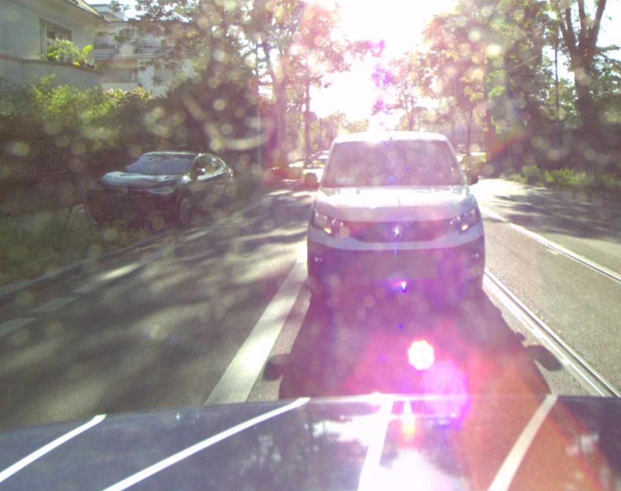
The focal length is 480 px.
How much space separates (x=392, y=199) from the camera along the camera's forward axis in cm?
497

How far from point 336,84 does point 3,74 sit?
86.6 feet

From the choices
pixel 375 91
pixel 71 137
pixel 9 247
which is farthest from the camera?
pixel 375 91

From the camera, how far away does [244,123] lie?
3041 cm

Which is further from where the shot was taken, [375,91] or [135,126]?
[375,91]

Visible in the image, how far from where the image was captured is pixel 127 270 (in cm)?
799

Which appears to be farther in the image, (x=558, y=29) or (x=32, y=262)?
(x=558, y=29)

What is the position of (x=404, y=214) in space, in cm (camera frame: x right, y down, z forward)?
(93, -30, 457)

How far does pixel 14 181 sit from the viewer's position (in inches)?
494

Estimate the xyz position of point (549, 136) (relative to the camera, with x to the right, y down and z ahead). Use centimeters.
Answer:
(1357, -597, 2480)

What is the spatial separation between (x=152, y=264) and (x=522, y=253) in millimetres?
5831

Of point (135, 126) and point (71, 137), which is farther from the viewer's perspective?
point (135, 126)

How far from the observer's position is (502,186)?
19.1m

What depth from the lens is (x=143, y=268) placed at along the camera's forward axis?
8032 mm

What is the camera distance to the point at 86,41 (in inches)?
925

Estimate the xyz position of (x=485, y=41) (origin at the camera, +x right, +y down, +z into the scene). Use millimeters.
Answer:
(9251, -10626, 22775)

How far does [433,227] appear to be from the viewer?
14.1ft

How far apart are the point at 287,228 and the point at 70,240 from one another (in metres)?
4.04

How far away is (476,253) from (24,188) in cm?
1178

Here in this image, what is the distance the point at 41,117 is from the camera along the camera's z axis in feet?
60.3

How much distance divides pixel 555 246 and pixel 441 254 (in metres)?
4.63

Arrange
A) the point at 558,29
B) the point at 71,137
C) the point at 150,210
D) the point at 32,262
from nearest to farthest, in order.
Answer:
1. the point at 32,262
2. the point at 150,210
3. the point at 558,29
4. the point at 71,137

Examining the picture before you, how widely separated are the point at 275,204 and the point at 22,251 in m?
8.51
